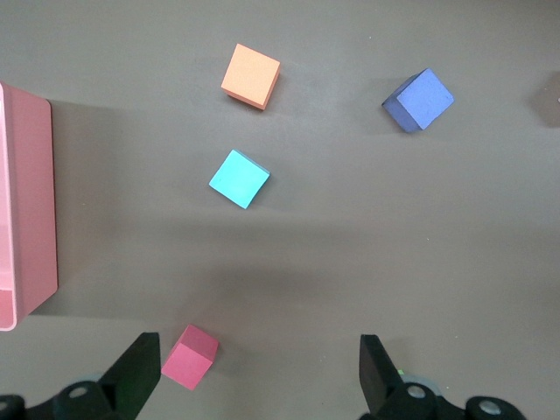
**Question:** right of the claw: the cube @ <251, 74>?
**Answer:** No.

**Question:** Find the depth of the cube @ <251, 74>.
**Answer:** 44 cm.

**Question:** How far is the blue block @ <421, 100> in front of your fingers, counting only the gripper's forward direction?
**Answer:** 31 cm.

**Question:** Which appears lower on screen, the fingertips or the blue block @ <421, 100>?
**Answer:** The fingertips.

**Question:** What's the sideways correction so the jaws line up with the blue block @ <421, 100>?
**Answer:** 20 cm right.

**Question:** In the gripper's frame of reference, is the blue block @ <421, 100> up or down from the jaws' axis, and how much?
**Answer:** 19 cm up.

